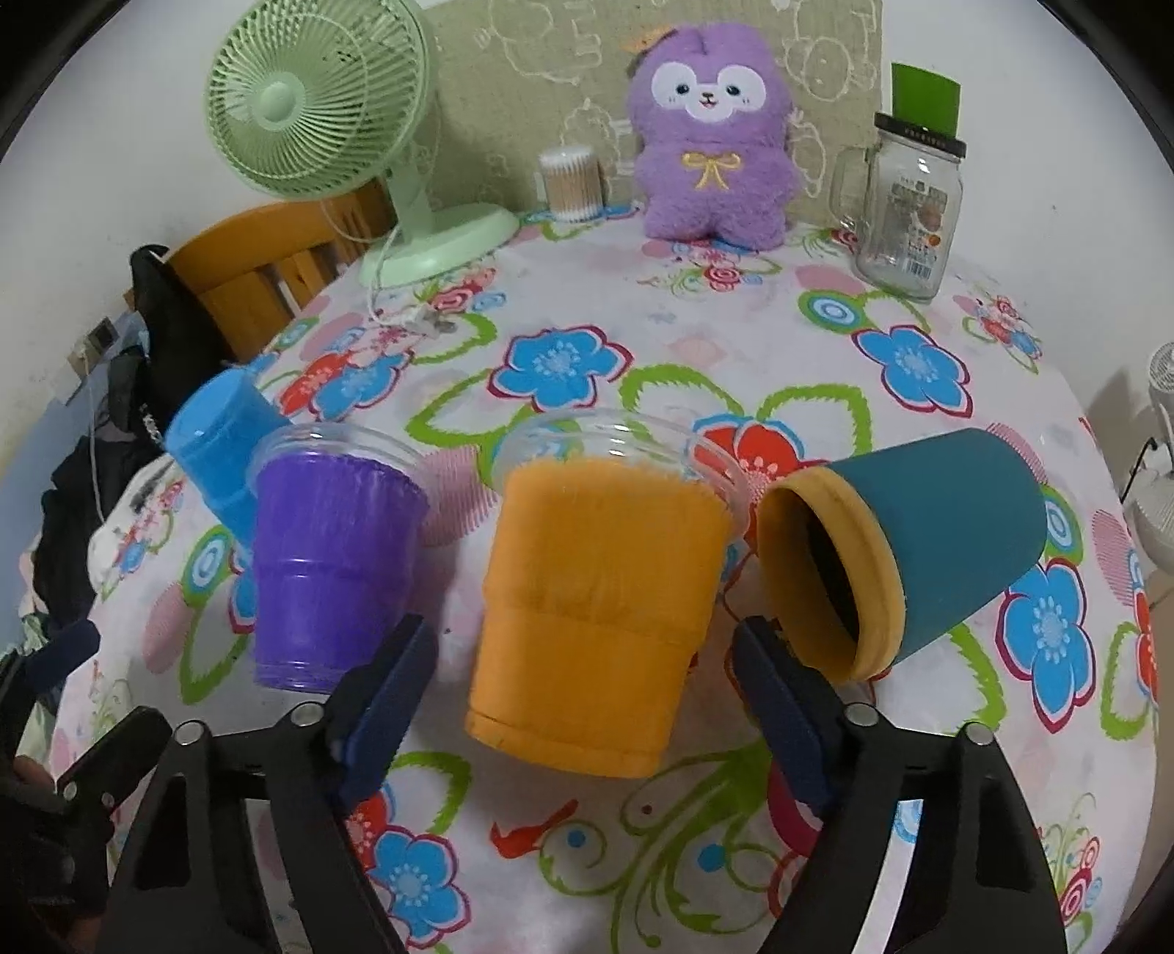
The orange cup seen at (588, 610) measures 56 mm across.
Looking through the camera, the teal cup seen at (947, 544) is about 93 mm away.
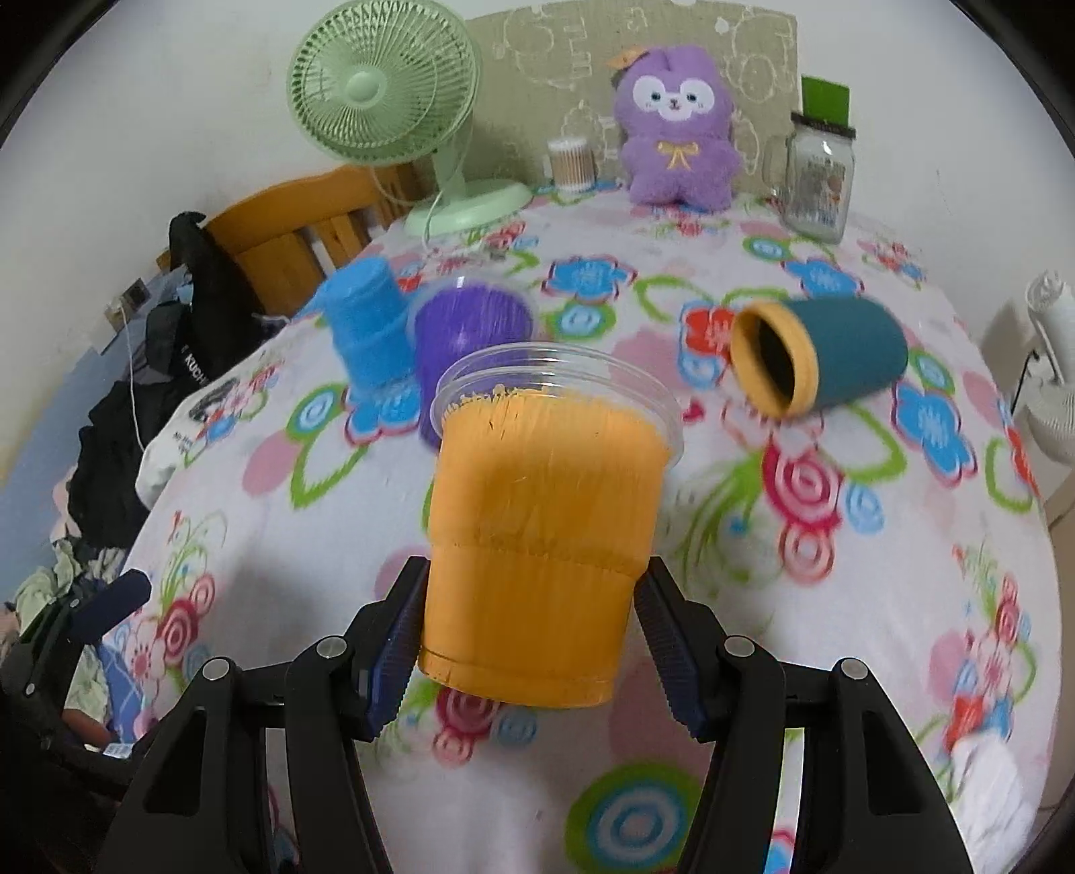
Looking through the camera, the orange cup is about 86 mm away.
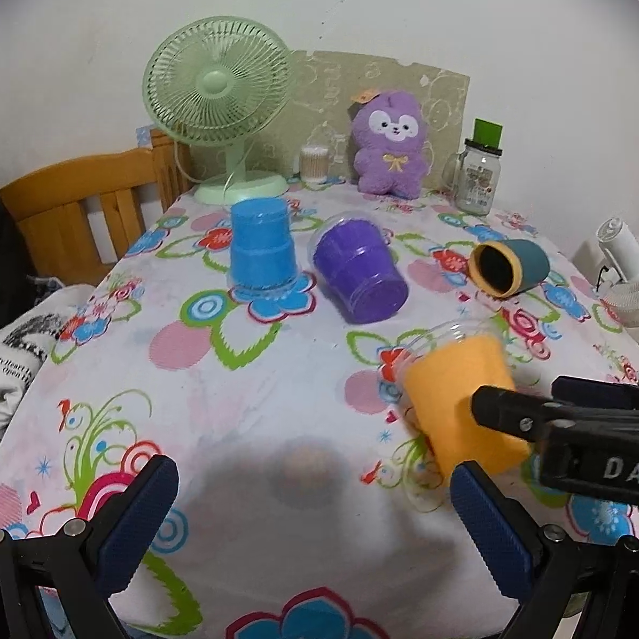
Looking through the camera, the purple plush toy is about 471 mm away.
